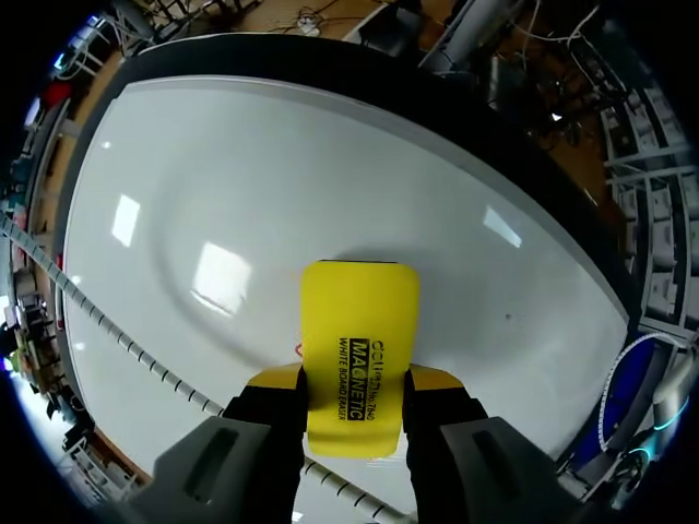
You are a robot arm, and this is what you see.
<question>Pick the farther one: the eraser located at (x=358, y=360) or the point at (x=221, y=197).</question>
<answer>point at (x=221, y=197)</answer>
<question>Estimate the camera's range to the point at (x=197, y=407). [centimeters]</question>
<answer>13.4</answer>
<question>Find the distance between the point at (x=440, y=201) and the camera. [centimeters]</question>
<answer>13.3</answer>
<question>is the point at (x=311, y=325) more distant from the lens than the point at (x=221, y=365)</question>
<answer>no</answer>
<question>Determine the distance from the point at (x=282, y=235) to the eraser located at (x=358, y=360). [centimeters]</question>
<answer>8.3</answer>
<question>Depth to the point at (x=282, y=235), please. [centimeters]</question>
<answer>13.0</answer>
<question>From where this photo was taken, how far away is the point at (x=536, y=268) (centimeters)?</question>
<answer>14.0</answer>
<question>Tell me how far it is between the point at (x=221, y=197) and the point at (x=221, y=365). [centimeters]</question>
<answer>11.5</answer>
